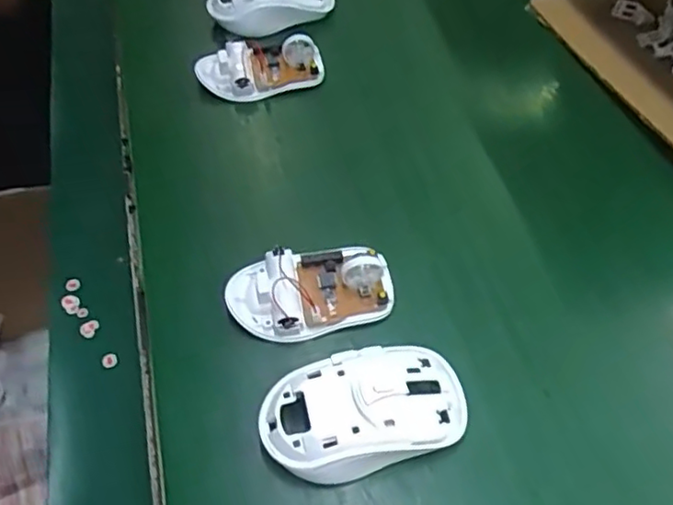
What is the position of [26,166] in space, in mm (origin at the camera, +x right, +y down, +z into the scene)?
(-368, -102, 746)

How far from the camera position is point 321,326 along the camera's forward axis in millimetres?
363

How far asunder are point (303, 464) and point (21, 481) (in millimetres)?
360

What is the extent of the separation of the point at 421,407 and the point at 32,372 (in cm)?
77.7

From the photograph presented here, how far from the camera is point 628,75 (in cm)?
60.7

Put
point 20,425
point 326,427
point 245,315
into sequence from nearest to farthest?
point 326,427, point 245,315, point 20,425

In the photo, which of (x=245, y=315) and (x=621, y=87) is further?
(x=621, y=87)

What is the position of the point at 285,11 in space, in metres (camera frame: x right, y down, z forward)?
(-0.042, -0.200, 0.518)

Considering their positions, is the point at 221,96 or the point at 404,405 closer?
the point at 404,405

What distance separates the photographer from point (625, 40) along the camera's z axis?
1.914 ft

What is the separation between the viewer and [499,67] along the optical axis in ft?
2.10

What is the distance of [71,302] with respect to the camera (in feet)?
1.23

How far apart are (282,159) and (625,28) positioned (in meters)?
0.36

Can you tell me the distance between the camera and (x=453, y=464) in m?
0.33

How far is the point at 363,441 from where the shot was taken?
303mm

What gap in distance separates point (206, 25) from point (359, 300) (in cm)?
30.6

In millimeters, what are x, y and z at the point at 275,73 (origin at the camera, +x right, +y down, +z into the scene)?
(-48, -140, 489)

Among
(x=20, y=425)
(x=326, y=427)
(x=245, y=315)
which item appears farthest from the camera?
(x=20, y=425)

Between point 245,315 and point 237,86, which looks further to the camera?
point 237,86

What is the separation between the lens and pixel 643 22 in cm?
53.4

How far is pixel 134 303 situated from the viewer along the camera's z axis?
37.7 centimetres

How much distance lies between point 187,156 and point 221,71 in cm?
7.2

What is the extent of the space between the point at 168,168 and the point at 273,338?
0.665 ft
